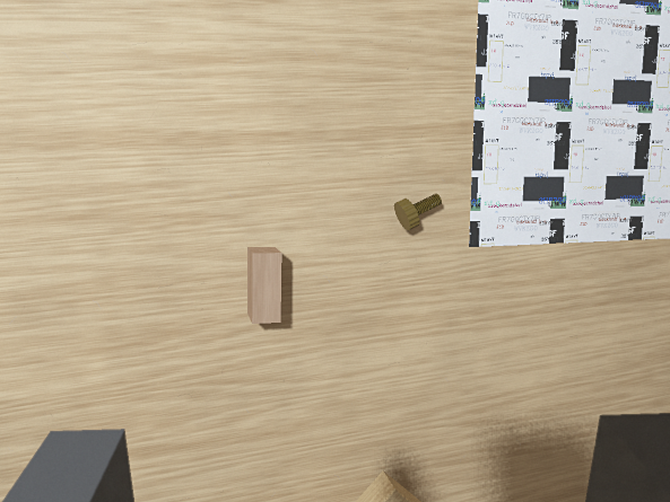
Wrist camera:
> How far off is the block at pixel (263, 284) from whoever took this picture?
~15.3 in
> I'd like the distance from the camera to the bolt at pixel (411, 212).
~16.4 in
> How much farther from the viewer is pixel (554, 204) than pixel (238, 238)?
~2.7 in
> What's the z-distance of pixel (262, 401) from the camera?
~17.1 in
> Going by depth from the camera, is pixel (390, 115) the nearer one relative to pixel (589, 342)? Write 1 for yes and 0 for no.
1
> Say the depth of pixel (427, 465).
~19.0 in
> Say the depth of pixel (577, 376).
~20.2 in
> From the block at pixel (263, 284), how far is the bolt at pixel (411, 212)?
~4.9 in
